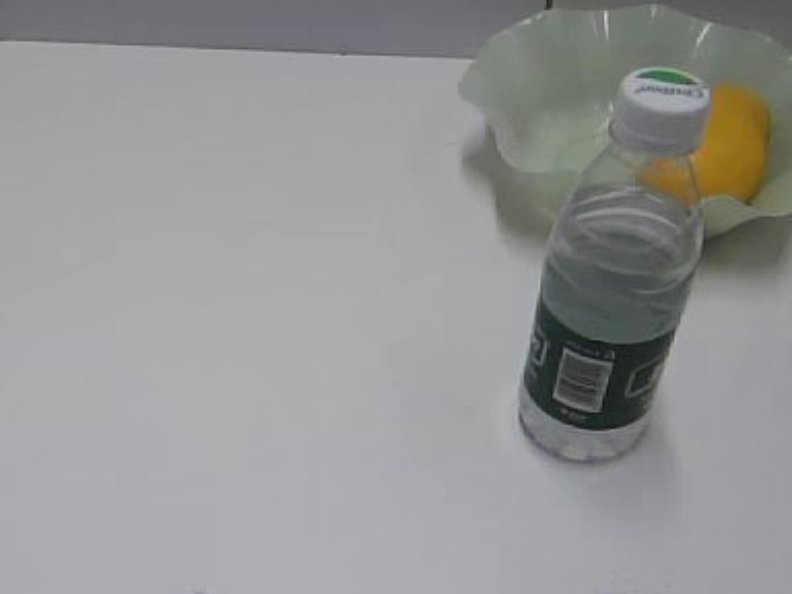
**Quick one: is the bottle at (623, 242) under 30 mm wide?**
No

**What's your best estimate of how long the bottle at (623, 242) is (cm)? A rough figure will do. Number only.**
17

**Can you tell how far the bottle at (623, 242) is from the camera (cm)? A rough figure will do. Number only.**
38

